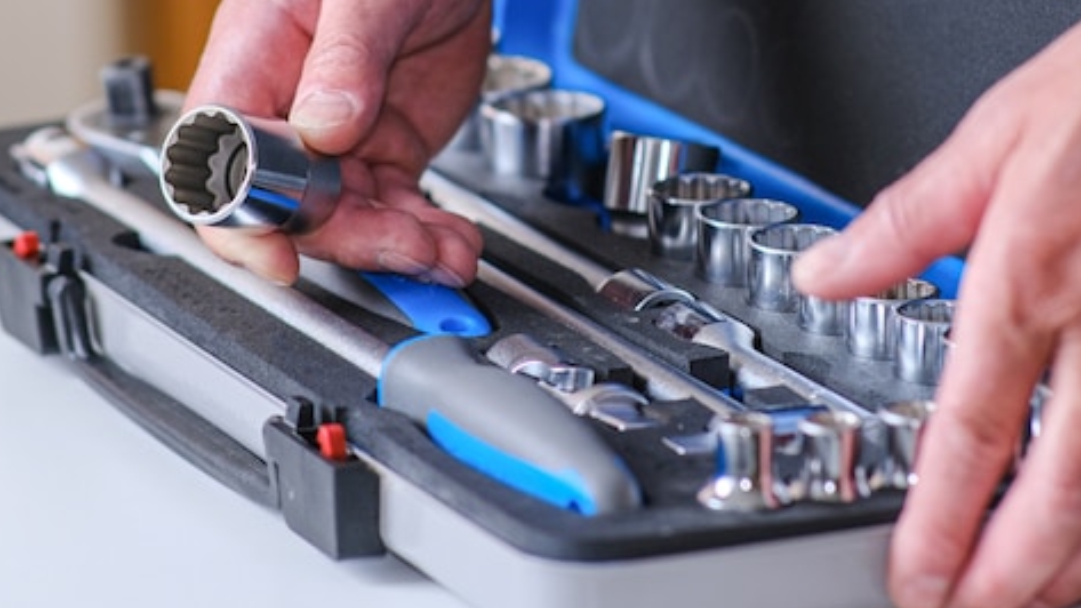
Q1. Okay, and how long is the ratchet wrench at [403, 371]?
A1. Approximately 9.3 in.

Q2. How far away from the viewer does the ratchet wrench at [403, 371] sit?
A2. 46.1 in.

